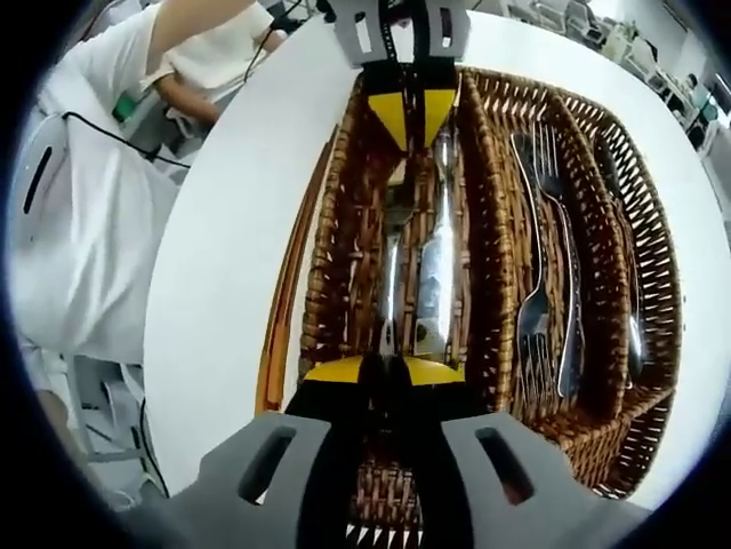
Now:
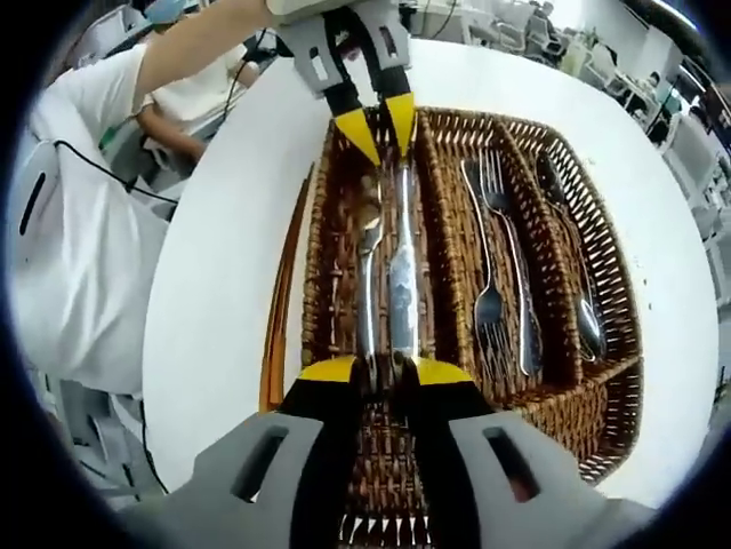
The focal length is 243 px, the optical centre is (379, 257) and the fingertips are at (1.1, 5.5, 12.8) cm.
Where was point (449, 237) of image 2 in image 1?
[502, 224]
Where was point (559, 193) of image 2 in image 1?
[614, 186]
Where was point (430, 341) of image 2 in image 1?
[461, 349]
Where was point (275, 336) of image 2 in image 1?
[277, 329]
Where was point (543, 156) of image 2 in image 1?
[599, 140]
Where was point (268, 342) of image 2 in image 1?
[269, 334]
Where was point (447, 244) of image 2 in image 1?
[499, 233]
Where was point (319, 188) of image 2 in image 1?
[338, 150]
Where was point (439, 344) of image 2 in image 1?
[471, 354]
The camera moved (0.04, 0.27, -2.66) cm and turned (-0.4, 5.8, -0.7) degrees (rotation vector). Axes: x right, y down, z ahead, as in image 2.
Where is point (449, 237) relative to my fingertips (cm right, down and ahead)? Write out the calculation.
Same point in image 1: (502, 224)
Lens distortion: too large to triangulate
Depth by eye ≈ 14.8 cm
Right of the camera ≈ 4.4 cm
Down from the camera ≈ -1.3 cm
From the fingertips = (right, down, depth) - fingertips = (4.4, -1.3, 14.8) - (1.1, 5.5, 12.8) = (3.3, -6.8, 2.0) cm
Is that point where the fingertips would close? no
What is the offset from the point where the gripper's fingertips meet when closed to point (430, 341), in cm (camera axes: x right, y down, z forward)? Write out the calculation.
Same point in image 1: (461, 349)
Lens distortion: too large to triangulate
Depth by eye ≈ 14.3 cm
Right of the camera ≈ 3.2 cm
Down from the camera ≈ 5.2 cm
From the fingertips = (right, down, depth) - fingertips = (3.2, 5.2, 14.3) - (1.1, 5.5, 12.8) = (2.1, -0.3, 1.5) cm
Is that point where the fingertips would close? no
